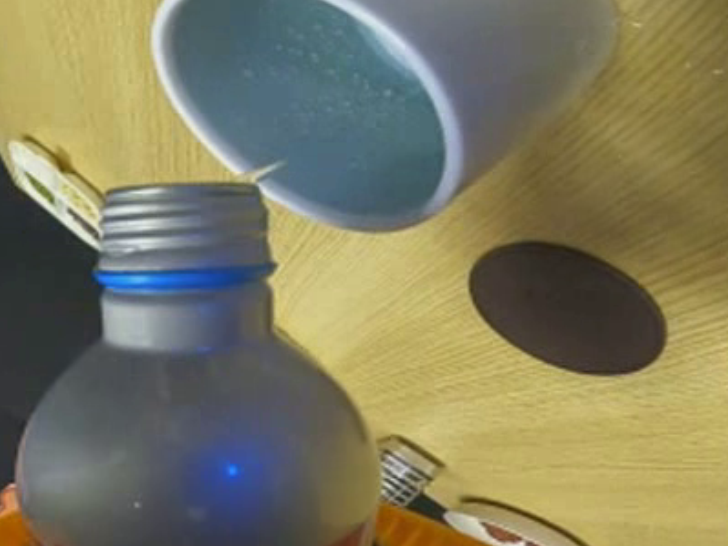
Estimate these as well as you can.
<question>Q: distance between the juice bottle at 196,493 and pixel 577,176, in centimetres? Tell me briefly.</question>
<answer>The straight-line distance between the juice bottle at 196,493 and pixel 577,176 is 15.3 centimetres.</answer>
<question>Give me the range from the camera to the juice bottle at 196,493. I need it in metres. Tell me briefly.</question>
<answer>In camera coordinates, the juice bottle at 196,493 has a depth of 0.079 metres.</answer>
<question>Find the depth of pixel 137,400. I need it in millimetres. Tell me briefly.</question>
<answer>Seen from the camera, pixel 137,400 lies at a depth of 84 millimetres.</answer>
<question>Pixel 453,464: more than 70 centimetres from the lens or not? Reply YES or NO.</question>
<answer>NO.</answer>
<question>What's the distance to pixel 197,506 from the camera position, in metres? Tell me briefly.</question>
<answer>The estimated depth of pixel 197,506 from the camera is 0.079 metres.</answer>
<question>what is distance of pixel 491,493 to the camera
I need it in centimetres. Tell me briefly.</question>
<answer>The estimated depth of pixel 491,493 from the camera is 41.6 centimetres.</answer>
